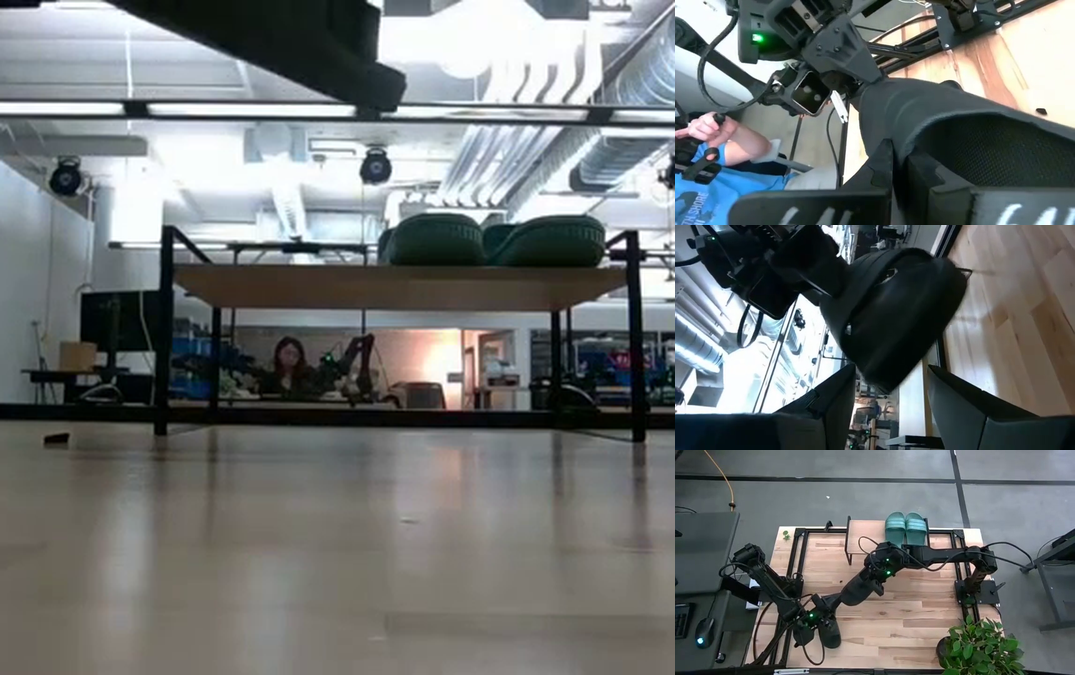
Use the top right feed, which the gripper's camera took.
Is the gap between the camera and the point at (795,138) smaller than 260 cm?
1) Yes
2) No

1

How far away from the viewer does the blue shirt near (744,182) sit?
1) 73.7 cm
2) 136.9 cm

1

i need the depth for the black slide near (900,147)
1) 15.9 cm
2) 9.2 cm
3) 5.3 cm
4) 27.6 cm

2

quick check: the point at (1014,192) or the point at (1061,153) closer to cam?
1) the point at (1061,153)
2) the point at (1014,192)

2

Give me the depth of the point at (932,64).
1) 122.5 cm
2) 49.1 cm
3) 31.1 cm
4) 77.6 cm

2

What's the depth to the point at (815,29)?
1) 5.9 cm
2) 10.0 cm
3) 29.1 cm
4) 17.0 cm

4

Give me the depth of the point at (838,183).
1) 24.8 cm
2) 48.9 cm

2

